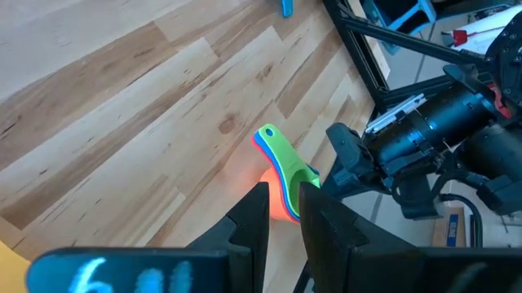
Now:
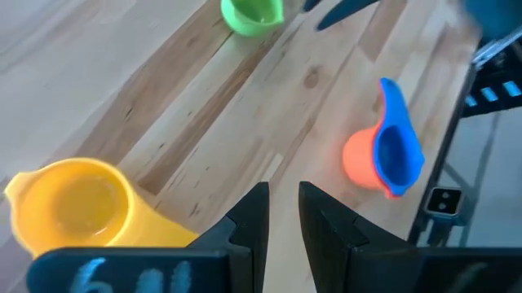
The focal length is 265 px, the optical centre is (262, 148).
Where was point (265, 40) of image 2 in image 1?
[188, 80]
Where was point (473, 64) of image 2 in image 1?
[366, 133]
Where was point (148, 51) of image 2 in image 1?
[51, 66]
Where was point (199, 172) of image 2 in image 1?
[87, 204]
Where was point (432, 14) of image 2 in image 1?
[339, 87]
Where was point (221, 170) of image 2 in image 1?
[114, 204]
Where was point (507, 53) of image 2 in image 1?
[389, 129]
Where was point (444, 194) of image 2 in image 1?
hidden
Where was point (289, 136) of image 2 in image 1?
[197, 176]
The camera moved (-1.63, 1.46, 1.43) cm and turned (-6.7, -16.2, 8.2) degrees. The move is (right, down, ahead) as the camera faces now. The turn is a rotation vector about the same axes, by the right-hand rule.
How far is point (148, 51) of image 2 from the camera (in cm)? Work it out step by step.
Match in image 1: (51, 66)
Lens distortion: small
Without the rotation = (51, 66) rotated by (6.7, 16.2, -8.2) degrees = (139, 70)
Disparity in y = 70 - 51 = 19 px
Pixels from centre = 70 - 148 = -78 px
Depth = (focal length * move down - pixels from centre * move ahead) / disparity = (265 * 1.46 - (-78) * 1.43) / 19 = (386.9 - (-111.54)) / 19 = 498.44 / 19 = 26.2 cm
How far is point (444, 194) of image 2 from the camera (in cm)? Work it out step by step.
Match in image 1: hidden, so can't triangulate
Estimated depth ≈ 37.6 cm
